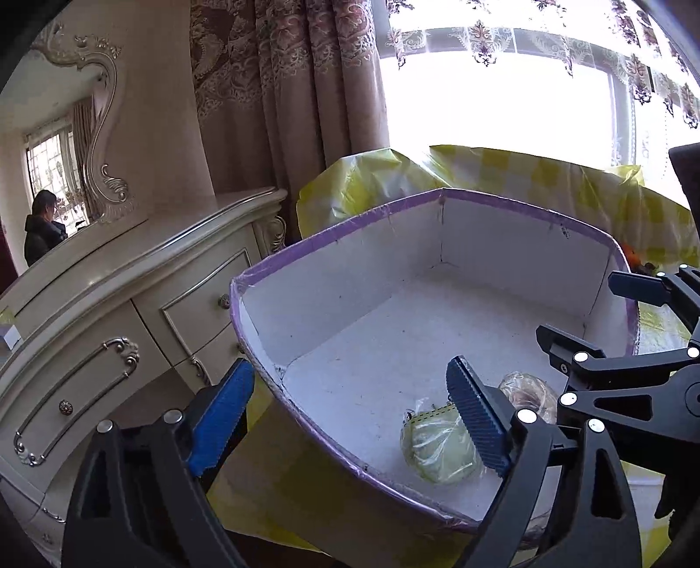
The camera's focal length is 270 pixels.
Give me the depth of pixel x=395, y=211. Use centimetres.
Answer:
30.9 cm.
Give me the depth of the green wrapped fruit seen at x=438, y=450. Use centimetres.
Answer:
13.9 cm.
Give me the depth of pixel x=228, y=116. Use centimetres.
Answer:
59.8 cm.
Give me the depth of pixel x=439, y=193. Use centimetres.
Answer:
33.6 cm.
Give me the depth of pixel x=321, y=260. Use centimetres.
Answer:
25.9 cm.
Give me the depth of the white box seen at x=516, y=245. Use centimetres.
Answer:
29.8 cm.
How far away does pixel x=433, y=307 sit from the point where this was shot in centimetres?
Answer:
32.0 cm.
